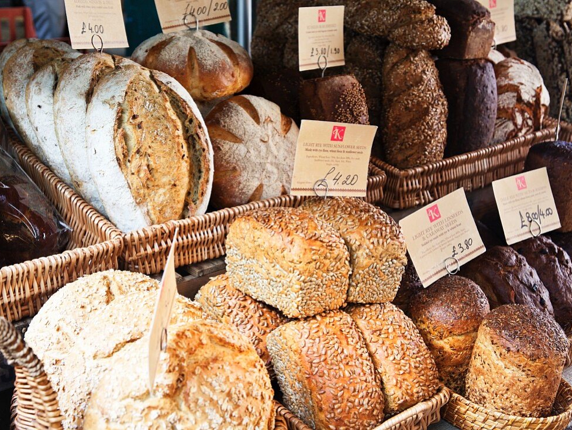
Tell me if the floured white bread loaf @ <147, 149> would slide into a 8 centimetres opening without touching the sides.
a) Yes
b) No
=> b
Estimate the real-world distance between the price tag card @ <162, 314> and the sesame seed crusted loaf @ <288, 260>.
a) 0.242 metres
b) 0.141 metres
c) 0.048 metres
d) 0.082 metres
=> a
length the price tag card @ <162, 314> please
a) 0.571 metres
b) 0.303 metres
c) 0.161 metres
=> c
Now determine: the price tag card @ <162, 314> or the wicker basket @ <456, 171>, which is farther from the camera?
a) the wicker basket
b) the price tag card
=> a
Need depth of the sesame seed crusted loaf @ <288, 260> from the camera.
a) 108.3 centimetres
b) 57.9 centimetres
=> a
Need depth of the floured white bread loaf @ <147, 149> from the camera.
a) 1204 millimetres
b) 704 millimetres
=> a
